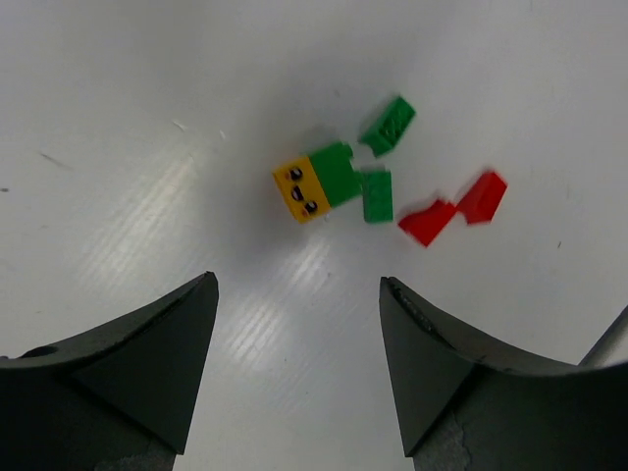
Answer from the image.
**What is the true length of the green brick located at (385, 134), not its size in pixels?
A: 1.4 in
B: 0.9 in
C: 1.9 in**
A

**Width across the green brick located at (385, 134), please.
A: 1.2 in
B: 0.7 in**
B

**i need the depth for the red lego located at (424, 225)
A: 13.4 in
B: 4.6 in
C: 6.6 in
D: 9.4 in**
D

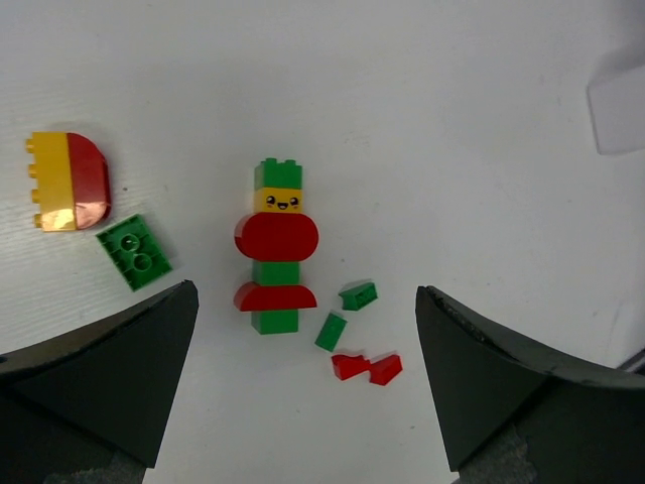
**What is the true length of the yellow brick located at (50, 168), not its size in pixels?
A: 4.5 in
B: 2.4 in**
B

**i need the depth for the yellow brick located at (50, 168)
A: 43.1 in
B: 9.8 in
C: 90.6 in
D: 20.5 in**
B

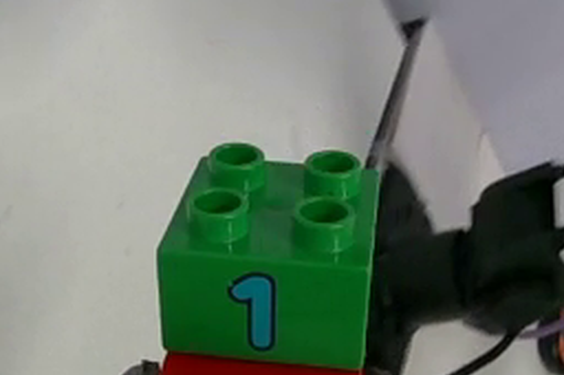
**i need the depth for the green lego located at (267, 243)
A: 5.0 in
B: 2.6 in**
A

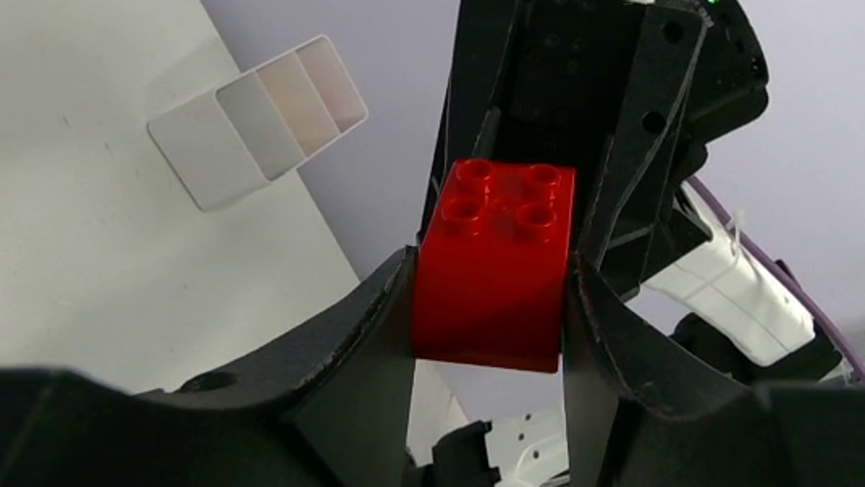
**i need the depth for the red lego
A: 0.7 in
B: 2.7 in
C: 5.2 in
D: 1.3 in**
C

